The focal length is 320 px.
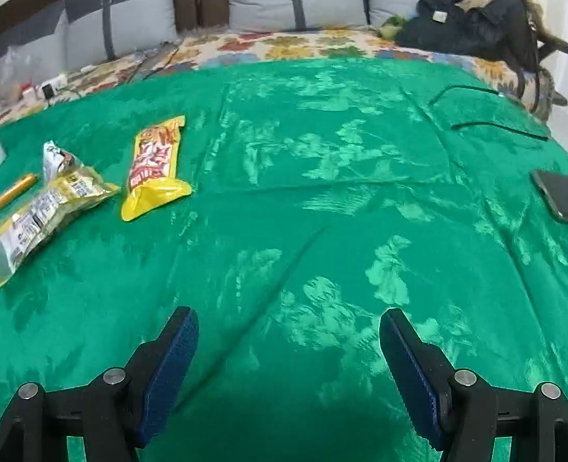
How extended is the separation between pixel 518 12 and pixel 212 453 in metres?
1.405

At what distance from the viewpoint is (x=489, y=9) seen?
771mm

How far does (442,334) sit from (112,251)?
23.7 cm

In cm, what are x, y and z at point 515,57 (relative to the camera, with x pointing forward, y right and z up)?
(79.6, 83.2, 62.2)

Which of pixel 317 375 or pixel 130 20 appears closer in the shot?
pixel 317 375

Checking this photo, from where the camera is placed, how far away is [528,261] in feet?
0.612

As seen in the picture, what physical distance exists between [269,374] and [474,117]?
0.392 meters

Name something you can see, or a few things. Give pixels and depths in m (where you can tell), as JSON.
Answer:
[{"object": "orange stick", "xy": [9, 194]}, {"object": "pouch", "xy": [37, 218], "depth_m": 0.222}, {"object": "dark jacket", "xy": [476, 18], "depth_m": 0.818}]

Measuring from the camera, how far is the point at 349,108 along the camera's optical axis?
0.362 m

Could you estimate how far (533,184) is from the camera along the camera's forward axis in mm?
249

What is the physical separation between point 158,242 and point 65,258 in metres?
0.089

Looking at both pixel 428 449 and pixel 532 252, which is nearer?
pixel 428 449

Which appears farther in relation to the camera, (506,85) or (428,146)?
(506,85)

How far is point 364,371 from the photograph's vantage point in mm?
152

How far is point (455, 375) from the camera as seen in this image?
0.229ft

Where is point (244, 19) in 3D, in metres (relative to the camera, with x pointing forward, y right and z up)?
(1.063, -0.157, 0.837)

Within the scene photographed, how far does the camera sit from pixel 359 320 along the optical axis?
0.173 m

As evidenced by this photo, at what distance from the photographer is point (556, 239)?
0.198 meters
